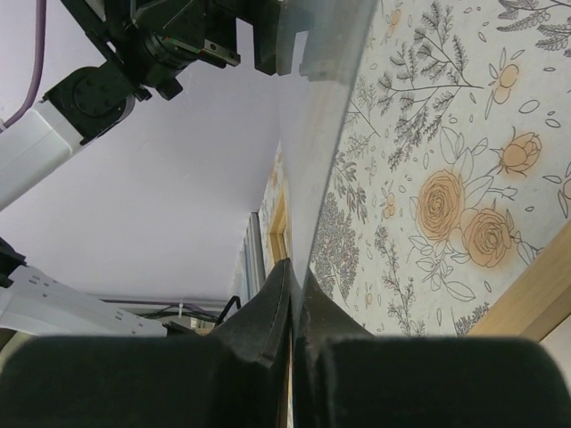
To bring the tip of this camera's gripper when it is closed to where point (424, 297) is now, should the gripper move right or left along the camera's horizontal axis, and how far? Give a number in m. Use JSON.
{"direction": "right", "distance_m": 0.075}

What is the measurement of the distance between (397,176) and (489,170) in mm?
81

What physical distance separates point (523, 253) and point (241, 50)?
505 millimetres

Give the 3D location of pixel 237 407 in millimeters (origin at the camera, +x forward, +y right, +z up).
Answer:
(42, -5, -21)

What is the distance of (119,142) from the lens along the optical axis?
63.6 cm

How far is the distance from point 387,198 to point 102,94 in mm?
300

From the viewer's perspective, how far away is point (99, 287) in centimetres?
84.4

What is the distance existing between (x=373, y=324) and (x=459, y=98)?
6.03 inches

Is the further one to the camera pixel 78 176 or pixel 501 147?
pixel 78 176

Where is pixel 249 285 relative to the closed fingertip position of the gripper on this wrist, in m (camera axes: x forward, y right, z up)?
(0.550, -0.068, -0.110)

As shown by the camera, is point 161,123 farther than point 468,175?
Yes

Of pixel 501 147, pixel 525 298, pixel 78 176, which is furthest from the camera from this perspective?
pixel 78 176

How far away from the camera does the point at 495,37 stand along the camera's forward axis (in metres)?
0.18

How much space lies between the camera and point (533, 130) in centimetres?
15.6

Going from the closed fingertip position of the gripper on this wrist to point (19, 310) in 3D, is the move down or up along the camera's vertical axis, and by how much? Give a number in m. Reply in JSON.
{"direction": "down", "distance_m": 0.087}

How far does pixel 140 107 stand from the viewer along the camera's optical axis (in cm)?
60.1

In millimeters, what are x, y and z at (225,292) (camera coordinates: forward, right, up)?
(926, -144, -187)

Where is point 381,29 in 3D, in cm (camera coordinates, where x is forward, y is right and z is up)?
(30.3, 7.6, 14.5)

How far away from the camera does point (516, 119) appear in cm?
16.6

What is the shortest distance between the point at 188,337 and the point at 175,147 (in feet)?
2.15

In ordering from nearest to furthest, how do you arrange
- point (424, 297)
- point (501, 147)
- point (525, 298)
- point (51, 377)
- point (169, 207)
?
point (51, 377), point (525, 298), point (501, 147), point (424, 297), point (169, 207)

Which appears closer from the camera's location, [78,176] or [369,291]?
[369,291]

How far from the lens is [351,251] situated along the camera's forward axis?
0.31 meters

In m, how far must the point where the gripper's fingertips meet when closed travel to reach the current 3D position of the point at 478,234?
0.09

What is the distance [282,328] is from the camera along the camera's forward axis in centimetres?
8.2

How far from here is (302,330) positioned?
0.261 ft

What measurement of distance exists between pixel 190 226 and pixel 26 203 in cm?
28.7
